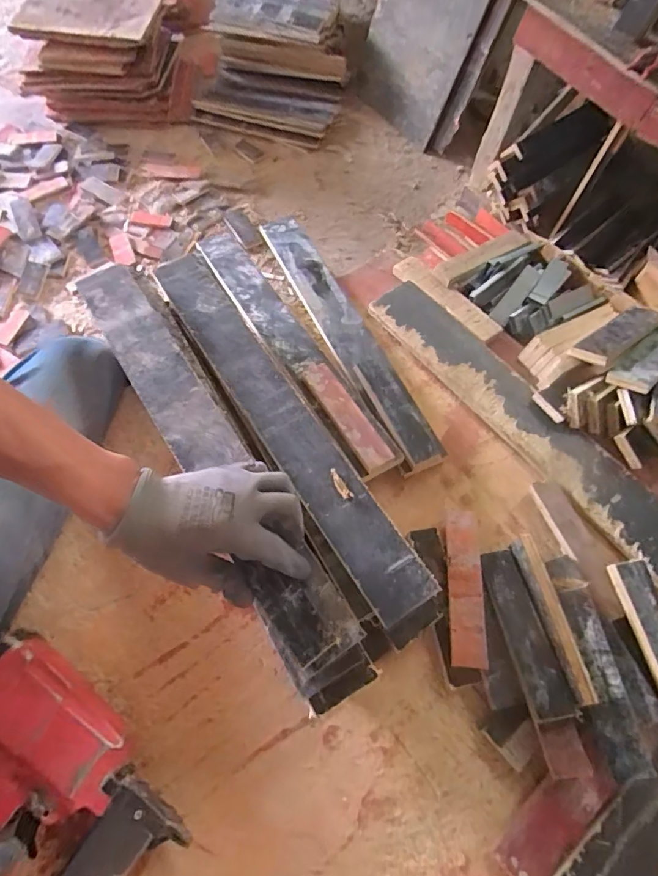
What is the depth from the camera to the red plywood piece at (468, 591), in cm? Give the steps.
Edge pixels: (459, 509), (469, 669)
Actual span parallel to the image plane ~ 17.1 cm
Apparent span = sqrt((469 - 459)**2 + (669 - 509)**2) = 160 px
Focal length ~ 490 px
Depth = focal length * actual span / apparent span = 490 * 17.1 / 160 = 52.4 cm
